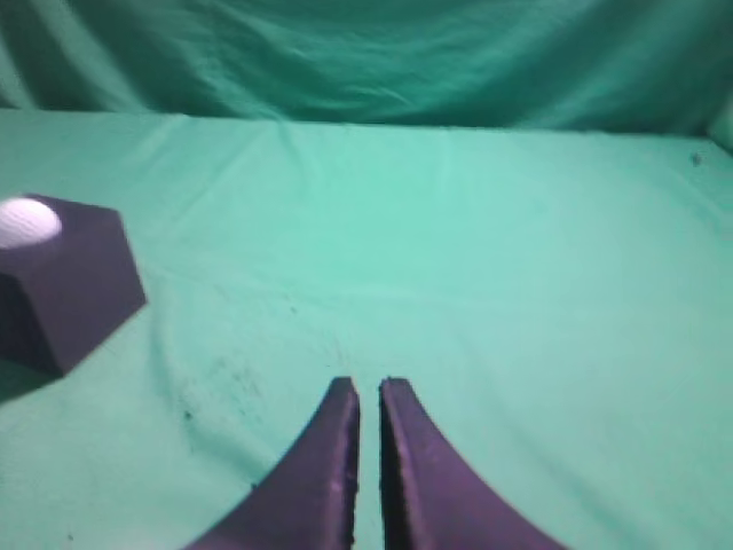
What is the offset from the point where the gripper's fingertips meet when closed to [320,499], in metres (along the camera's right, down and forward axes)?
(-0.005, 0.006, -0.048)

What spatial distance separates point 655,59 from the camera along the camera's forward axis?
594 mm

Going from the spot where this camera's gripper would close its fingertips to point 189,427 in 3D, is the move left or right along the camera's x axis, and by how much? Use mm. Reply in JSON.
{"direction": "left", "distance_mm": 101}

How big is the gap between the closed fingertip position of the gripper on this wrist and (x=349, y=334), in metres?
0.261

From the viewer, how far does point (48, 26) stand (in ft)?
2.387

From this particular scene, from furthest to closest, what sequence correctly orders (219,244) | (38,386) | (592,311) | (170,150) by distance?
(170,150) → (219,244) → (592,311) → (38,386)

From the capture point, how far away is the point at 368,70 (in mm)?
669

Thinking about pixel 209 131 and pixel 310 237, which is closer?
pixel 310 237

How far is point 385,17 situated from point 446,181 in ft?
0.696

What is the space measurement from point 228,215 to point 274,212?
0.043 metres

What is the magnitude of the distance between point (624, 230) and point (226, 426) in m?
0.348

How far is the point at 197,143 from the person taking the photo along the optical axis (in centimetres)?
67.8

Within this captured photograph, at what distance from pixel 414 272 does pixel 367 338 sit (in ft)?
0.272

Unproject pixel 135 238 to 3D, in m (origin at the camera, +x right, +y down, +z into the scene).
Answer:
(-0.207, -0.014, 0.501)

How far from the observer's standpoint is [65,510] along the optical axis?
28.2 centimetres

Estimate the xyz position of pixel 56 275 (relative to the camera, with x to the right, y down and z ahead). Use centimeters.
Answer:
(-18.6, 1.3, 33.7)

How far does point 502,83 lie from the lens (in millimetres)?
643

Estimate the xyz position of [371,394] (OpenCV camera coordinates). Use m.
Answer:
(0.002, 0.084, 0.335)

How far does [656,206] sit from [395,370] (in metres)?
0.300

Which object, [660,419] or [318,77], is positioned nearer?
[660,419]

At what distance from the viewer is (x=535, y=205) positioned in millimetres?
512

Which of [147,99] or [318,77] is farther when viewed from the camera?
[147,99]

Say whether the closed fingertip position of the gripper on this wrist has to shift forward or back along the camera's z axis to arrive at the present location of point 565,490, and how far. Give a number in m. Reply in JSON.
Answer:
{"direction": "forward", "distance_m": 0.157}

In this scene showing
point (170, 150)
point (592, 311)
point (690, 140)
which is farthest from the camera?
point (170, 150)

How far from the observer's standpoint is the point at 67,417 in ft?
1.089

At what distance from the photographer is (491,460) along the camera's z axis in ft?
0.967

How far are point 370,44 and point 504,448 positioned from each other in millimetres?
498
